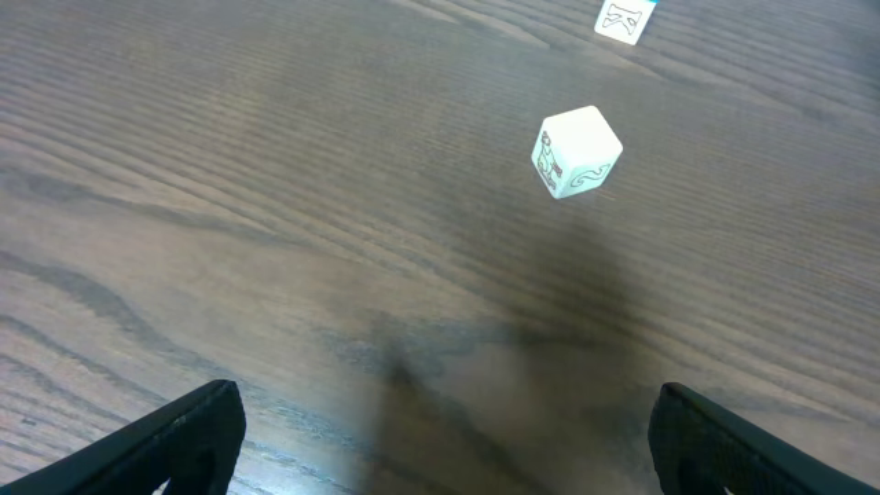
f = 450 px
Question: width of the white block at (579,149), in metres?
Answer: 0.040 metres

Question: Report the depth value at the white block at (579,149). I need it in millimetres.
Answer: 208 millimetres

